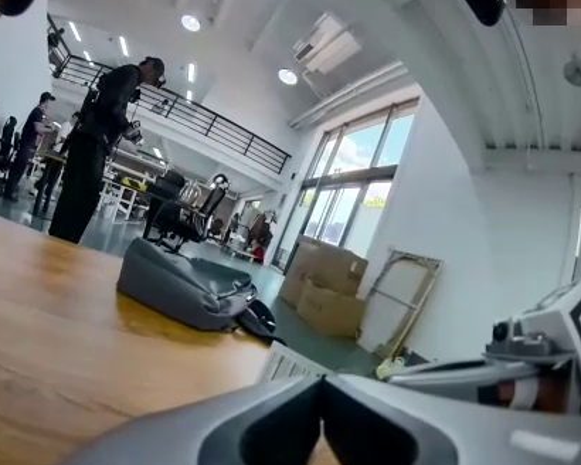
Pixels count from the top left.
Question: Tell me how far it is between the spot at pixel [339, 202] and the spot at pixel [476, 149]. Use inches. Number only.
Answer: 109

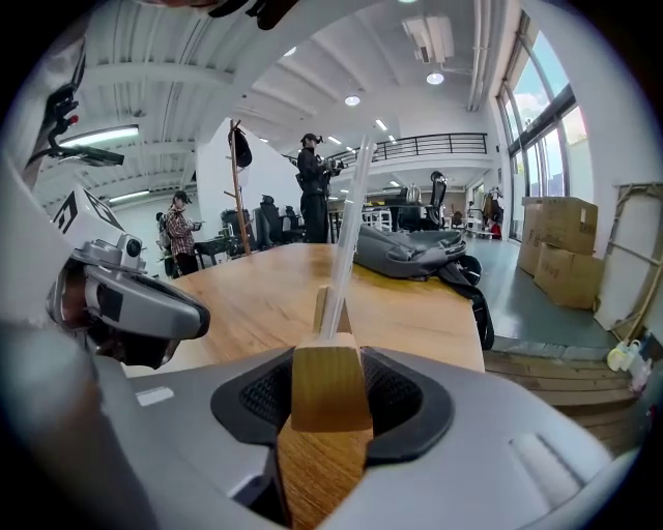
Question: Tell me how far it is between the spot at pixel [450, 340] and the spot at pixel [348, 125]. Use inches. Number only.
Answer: 261

